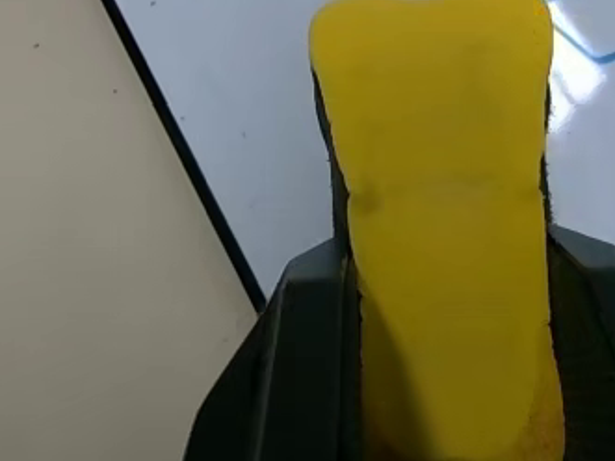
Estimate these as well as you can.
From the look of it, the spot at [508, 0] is 9.6 cm from the camera.
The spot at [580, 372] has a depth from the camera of 7.8 cm.
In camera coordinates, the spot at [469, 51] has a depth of 9.5 cm.
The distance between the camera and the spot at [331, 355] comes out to 7.2 cm.
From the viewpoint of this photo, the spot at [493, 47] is 9.5 cm away.
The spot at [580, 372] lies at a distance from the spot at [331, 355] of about 2.8 cm.
